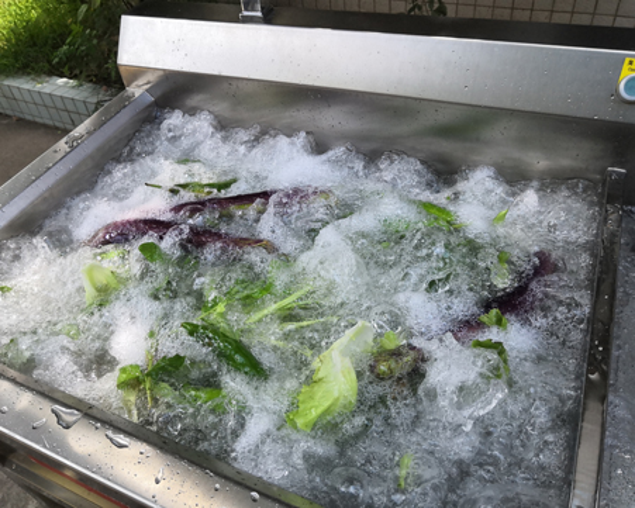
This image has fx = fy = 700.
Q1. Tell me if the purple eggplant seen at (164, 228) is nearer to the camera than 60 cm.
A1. no

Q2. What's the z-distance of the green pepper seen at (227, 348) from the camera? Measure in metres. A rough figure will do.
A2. Maybe 0.91 m.

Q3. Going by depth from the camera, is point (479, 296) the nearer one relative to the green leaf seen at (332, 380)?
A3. no

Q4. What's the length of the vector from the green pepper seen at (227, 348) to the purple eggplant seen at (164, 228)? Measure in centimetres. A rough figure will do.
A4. I'd say 30 cm.

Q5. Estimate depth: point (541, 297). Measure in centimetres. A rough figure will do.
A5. Around 96 cm.

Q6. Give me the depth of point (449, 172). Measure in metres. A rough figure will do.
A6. Looks like 1.21 m.

